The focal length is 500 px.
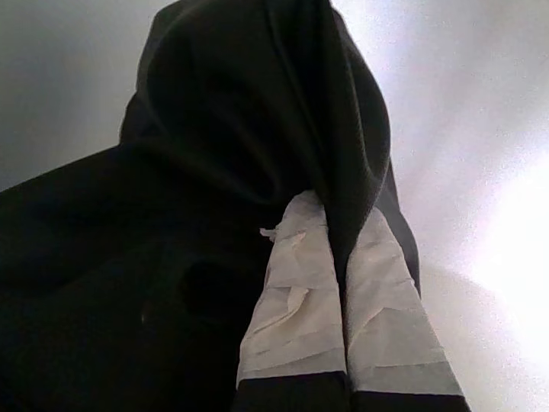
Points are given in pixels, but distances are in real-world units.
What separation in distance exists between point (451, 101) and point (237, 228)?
0.38 metres

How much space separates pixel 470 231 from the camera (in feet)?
1.71

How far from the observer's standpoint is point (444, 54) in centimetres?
43.0

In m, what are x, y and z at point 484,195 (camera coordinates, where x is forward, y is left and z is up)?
(0.491, -0.212, 0.010)

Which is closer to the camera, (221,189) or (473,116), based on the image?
(221,189)

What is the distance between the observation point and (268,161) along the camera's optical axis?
0.416ft

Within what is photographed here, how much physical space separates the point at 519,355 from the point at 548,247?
11.9 centimetres

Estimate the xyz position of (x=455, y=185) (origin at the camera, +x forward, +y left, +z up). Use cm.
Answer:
(49.5, -18.3, 2.1)

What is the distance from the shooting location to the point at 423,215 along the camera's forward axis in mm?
525

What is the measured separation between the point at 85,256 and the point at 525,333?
1.769 ft

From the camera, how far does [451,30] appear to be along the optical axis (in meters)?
0.42

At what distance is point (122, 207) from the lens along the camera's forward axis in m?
0.13

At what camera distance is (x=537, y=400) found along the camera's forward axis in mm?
471

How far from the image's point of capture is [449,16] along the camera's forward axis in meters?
0.41

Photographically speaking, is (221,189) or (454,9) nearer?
(221,189)
